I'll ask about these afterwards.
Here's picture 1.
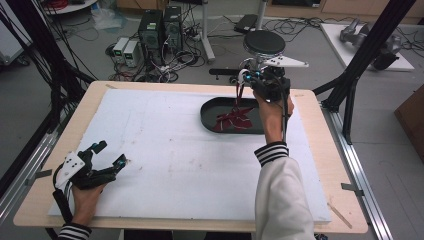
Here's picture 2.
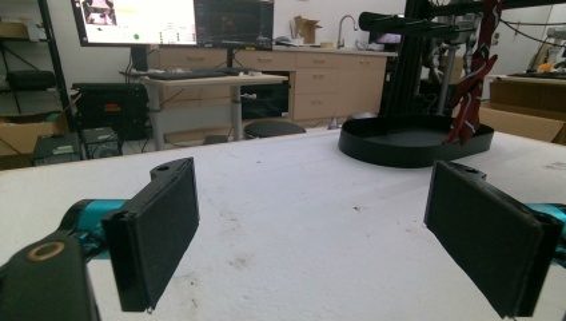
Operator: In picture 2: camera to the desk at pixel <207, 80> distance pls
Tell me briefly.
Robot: About 1.44 m.
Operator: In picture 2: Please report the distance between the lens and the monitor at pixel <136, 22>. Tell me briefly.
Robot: About 1.46 m from the camera.
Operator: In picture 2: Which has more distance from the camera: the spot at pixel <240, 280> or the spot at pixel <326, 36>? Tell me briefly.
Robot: The spot at pixel <326, 36> is more distant.
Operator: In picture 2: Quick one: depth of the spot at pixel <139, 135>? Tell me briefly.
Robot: I'd estimate 2.43 m.
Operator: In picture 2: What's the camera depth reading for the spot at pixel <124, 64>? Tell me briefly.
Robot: Depth: 2.70 m.
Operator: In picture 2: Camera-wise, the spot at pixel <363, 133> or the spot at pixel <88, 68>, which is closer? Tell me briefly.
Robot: The nearer one is the spot at pixel <363, 133>.
